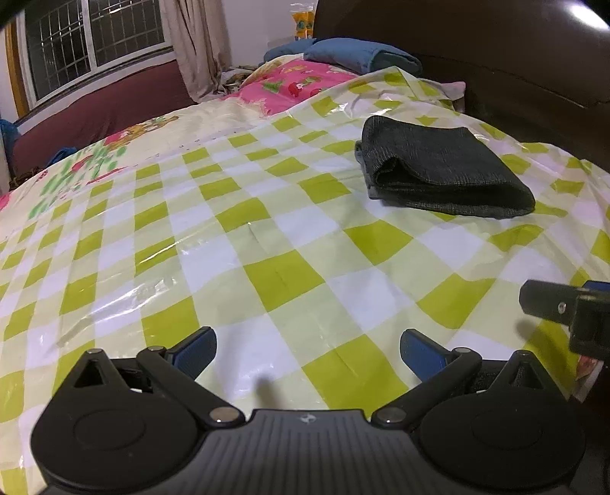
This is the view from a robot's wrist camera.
Question: Could you estimate how far the surface at (183, 163) is from the camera?
[1] 0.86 m
[2] 0.52 m
Answer: [2]

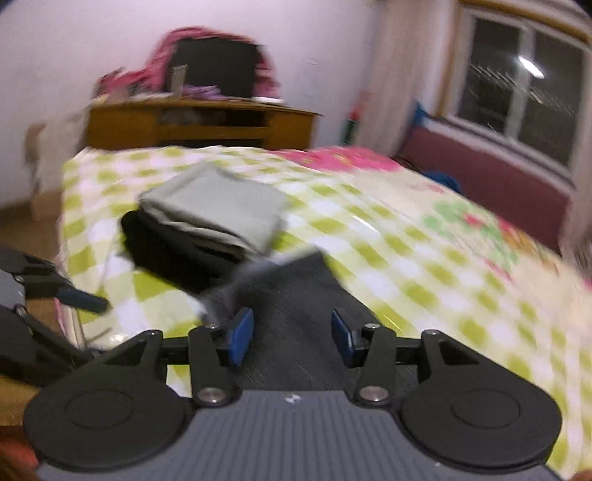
Question: Could you estimate how far the surface at (450, 131) is from the camera?
[1] 0.35 m
[2] 1.09 m
[3] 0.62 m
[4] 1.91 m
Answer: [4]

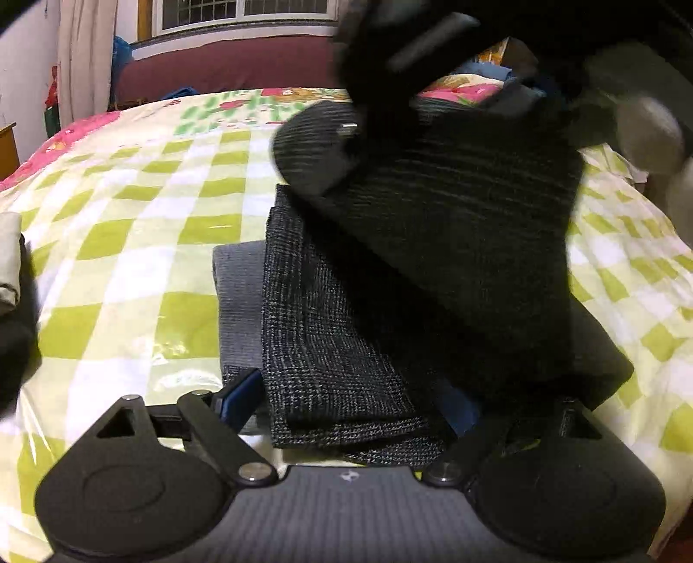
Question: Could you estimate how far the surface at (495, 56) is from the camera?
[1] 0.59 m
[2] 1.18 m
[3] 2.33 m
[4] 0.30 m
Answer: [2]

